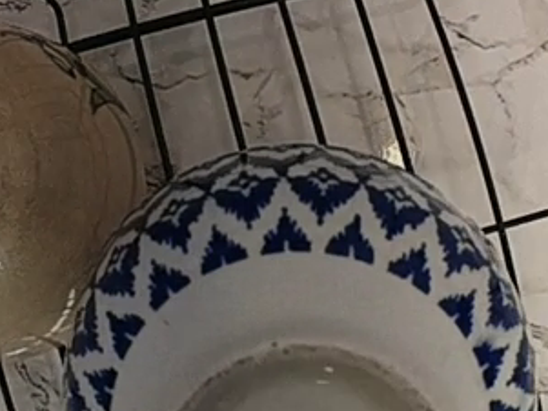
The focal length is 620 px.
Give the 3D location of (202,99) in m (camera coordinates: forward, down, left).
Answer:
(0.229, -0.040, 0.027)

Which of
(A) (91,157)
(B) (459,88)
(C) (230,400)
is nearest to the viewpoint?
(C) (230,400)

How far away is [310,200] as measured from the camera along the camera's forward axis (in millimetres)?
109

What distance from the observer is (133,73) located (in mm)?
230

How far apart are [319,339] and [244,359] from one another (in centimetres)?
1.2

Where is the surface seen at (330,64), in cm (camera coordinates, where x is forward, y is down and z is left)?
(23.1, -5.4, -2.2)

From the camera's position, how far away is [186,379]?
9.8cm

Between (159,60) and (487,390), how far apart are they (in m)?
0.175

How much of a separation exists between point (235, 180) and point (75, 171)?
69 mm

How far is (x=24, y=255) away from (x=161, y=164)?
83 mm

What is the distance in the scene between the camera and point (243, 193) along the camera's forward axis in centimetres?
11.2

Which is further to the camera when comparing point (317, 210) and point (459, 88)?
point (459, 88)

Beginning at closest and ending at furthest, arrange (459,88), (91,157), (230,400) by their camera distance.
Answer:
(230,400), (91,157), (459,88)

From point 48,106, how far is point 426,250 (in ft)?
0.356

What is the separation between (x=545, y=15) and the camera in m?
0.233

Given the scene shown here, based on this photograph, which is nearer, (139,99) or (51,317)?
(51,317)

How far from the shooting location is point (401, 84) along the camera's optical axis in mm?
231

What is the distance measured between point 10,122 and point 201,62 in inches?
3.85

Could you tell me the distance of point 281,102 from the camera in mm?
230

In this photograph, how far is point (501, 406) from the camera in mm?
106

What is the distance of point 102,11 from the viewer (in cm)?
23.1

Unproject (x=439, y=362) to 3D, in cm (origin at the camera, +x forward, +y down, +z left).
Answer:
(10.0, 2.7, -2.8)

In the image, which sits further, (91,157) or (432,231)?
(91,157)
